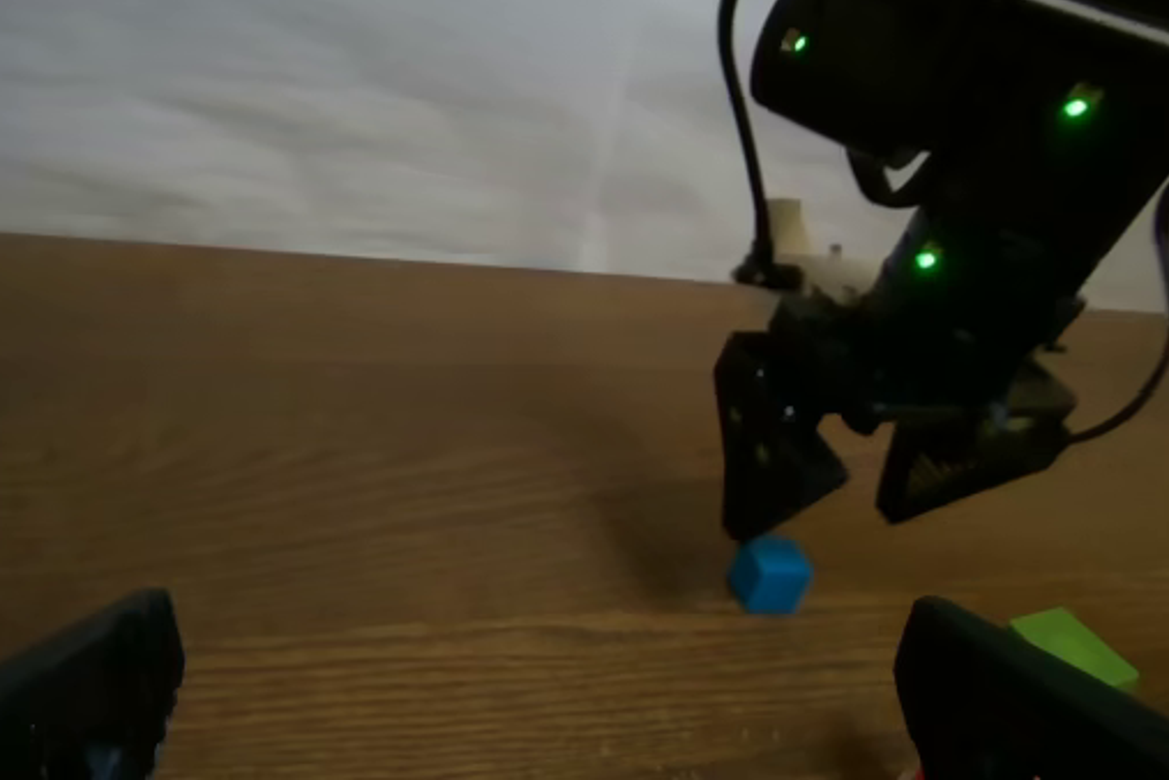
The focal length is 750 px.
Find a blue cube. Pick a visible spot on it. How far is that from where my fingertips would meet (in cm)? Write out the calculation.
Where the fingertips would meet: pixel (531, 643), depth ≈ 9.6 cm
Blue cube: pixel (768, 568), depth ≈ 34.4 cm
Ahead = object depth - fingertip depth = 34.4 - 9.6 = 24.8 cm
Right of the fingertips ≈ 11.1 cm
Down from the fingertips ≈ 5.7 cm
Total distance = √(ahead² + right² + down²) = √(24.8² + 11.1² + 5.7²) = 27.8 cm
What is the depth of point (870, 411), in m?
0.249
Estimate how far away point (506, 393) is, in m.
0.482
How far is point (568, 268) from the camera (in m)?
0.675
